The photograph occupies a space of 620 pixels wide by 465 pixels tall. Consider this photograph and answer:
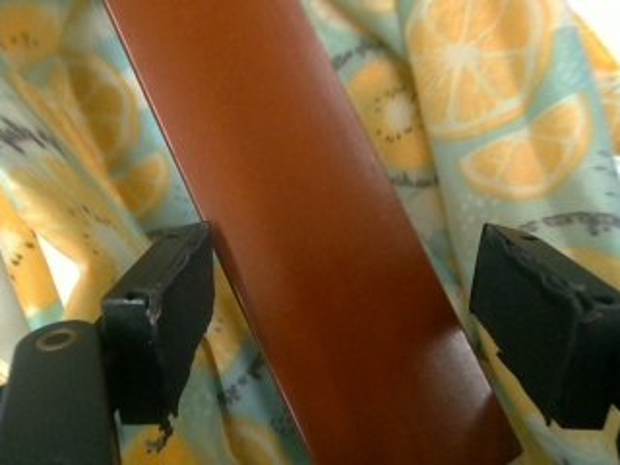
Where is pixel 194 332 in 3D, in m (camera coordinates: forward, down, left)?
(0.081, 0.019, 0.022)

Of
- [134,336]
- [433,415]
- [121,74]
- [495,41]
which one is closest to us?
[134,336]

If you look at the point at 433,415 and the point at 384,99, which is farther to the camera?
the point at 384,99

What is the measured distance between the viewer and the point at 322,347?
89 millimetres

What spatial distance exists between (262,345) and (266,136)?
4.6cm

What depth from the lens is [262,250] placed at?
90 mm

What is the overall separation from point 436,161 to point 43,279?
124 mm

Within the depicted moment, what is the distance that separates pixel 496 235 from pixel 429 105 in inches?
2.35

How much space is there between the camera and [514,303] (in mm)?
80

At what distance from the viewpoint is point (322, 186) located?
9.3cm

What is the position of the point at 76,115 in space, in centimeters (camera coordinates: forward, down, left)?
(15.4, -4.3, 8.7)

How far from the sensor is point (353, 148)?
0.310 ft

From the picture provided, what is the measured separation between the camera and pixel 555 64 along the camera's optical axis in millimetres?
107

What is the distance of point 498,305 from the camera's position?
8.5 cm

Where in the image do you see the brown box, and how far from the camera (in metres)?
(299, 214), 0.092 metres

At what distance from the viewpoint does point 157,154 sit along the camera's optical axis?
0.511ft

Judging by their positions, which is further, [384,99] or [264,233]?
[384,99]

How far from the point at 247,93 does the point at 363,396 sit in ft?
0.230
